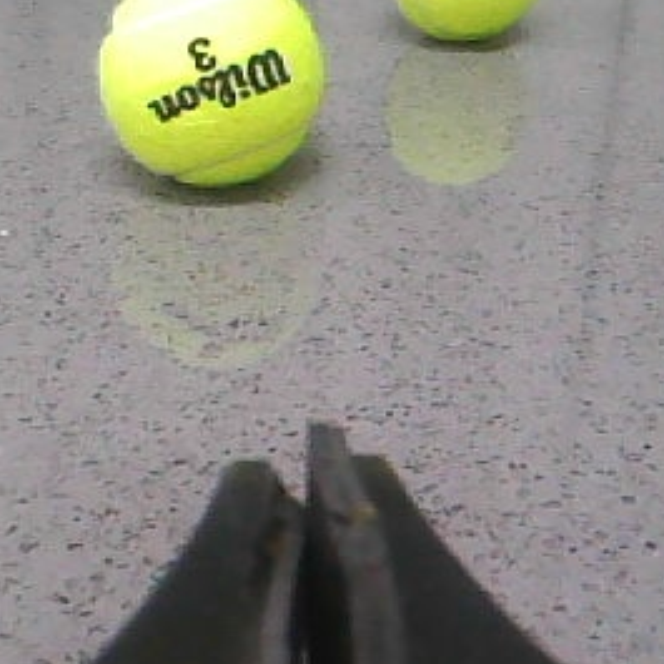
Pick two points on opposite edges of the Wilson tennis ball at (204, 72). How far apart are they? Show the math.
Actual size ~ 6.9 cm
Edges: (98, 72), (324, 72)
Apparent size = 324 - 98 = 226 px
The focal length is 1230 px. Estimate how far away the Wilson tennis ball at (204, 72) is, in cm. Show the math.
Depth = focal length * actual size / apparent size = 1230 * 6.9 / 226 = 37.6 cm
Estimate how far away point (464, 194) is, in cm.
39.2
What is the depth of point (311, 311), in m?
0.32
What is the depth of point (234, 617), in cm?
8.8
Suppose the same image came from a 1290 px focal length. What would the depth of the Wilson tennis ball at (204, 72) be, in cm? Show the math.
Depth = focal length * actual size / apparent size = 1290 * 6.9 / 226 = 39.4 cm
